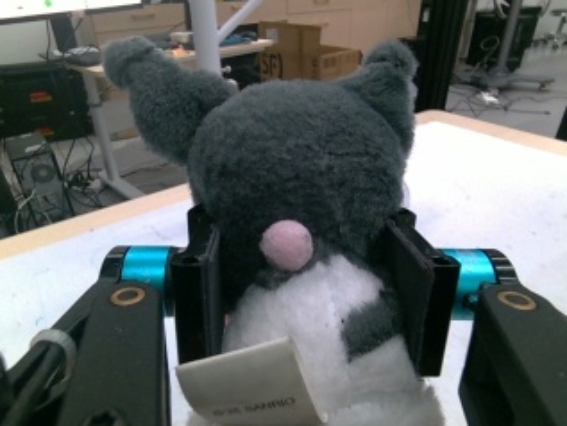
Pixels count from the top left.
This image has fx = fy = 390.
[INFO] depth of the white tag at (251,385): 68 millimeters.
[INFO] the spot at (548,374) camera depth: 55 millimeters.
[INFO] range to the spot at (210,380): 67 millimeters.
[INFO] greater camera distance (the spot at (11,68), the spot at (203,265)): The spot at (11,68).
